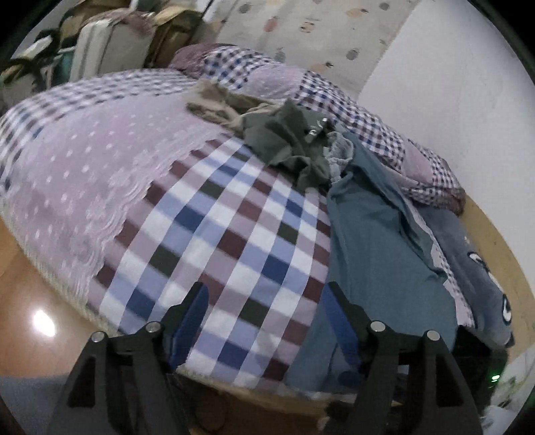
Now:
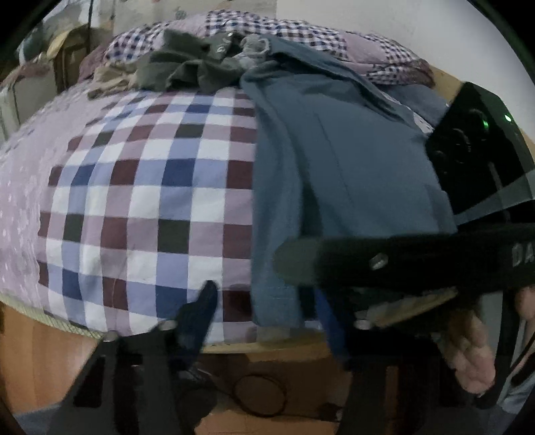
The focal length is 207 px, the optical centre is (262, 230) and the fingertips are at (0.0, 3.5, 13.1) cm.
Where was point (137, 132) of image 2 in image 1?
[247, 207]
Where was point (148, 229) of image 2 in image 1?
[237, 300]
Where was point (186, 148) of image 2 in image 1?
[284, 251]
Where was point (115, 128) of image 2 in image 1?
[225, 186]
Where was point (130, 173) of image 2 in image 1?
[237, 248]
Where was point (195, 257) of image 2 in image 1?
[263, 331]
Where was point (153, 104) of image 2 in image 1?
[259, 178]
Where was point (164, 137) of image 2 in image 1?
[269, 229]
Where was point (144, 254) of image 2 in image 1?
[227, 315]
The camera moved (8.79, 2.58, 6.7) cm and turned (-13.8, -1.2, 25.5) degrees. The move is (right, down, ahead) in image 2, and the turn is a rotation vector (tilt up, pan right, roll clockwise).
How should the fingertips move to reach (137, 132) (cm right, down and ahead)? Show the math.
Same point in image 1: (247, 207)
Lens distortion: too large to triangulate
Depth ≈ 16.0 cm
Right of the camera ≈ -12.4 cm
Down from the camera ≈ -9.8 cm
From the fingertips = (right, down, depth) − fingertips = (-12.4, -9.8, 16.0) − (0.0, 3.5, 13.1) = (-12.4, -13.3, 2.9) cm
Between the fingers? no
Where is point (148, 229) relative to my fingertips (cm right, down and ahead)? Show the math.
Same point in image 1: (237, 300)
Lens distortion: too large to triangulate
Depth ≈ 13.7 cm
Right of the camera ≈ -8.5 cm
Down from the camera ≈ -0.1 cm
From the fingertips = (right, down, depth) − fingertips = (-8.5, -0.1, 13.7) − (0.0, 3.5, 13.1) = (-8.5, -3.6, 0.6) cm
Between the fingers? no
